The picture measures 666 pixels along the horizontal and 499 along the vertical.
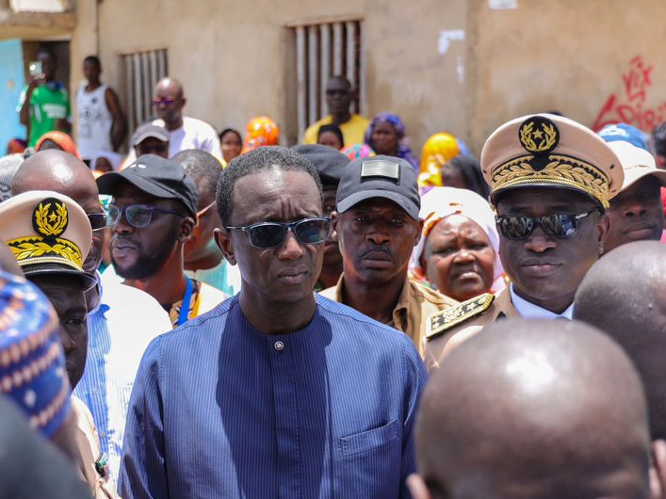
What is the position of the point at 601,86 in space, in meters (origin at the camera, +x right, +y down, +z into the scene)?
(2.32, -1.41, 9.20)

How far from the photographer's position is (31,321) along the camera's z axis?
53.4 inches

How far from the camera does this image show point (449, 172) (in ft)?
22.8

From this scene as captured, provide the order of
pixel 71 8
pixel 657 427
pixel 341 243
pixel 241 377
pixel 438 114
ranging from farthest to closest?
1. pixel 71 8
2. pixel 438 114
3. pixel 341 243
4. pixel 241 377
5. pixel 657 427

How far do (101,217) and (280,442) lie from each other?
168cm

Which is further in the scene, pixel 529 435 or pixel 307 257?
pixel 307 257

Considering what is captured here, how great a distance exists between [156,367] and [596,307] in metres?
1.18

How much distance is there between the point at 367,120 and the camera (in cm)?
943

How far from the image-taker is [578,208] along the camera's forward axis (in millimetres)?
3290

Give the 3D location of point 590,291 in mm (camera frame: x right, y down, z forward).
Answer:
(530, 88, 2167)

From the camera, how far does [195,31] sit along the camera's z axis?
11638 mm

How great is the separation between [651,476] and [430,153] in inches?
278

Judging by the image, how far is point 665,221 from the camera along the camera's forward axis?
6.13 metres

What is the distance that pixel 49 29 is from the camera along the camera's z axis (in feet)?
43.6

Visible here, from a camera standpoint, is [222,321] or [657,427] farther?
[222,321]

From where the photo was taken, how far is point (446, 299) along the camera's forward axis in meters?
3.86

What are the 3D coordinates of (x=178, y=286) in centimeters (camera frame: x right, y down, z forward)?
(-62, 15, 410)

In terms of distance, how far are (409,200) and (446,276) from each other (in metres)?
0.65

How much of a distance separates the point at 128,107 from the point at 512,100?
17.9 feet

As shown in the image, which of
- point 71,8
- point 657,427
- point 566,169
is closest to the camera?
point 657,427

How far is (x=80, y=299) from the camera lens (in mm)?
2683

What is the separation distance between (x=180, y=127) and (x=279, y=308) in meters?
6.79
